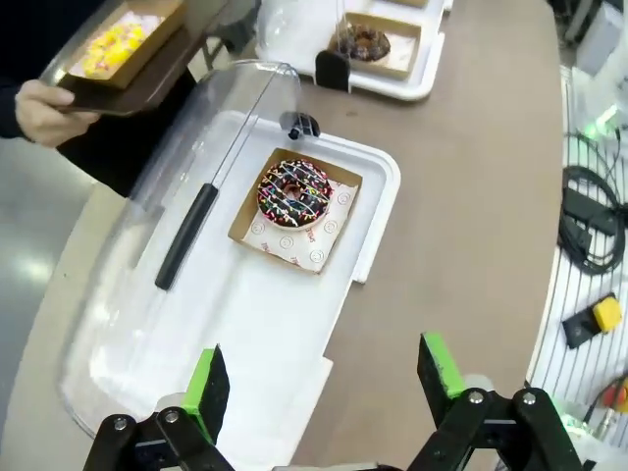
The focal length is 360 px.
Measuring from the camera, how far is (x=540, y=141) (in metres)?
0.488

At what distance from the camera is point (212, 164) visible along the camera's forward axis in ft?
0.996

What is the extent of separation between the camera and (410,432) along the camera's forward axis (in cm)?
38.1

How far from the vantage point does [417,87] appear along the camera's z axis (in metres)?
0.498

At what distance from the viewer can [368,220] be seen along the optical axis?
45.2 cm

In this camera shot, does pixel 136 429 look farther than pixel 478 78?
No

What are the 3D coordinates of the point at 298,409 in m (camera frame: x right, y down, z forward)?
(-0.017, 0.196, 0.380)

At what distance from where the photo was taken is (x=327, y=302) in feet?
1.401

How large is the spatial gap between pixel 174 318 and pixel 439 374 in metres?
0.405

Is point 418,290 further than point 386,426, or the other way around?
point 418,290

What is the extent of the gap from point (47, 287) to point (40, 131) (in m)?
1.589

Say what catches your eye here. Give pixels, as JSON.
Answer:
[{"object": "yellow donut", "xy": [110, 48]}]

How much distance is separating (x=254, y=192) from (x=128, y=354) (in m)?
0.261

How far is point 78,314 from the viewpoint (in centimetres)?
29.0

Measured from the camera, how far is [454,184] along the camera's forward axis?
18.68 inches

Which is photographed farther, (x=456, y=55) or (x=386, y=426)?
(x=456, y=55)

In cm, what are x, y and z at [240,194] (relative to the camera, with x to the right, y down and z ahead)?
(-10.1, -6.3, 48.3)

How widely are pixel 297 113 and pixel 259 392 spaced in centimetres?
35.5
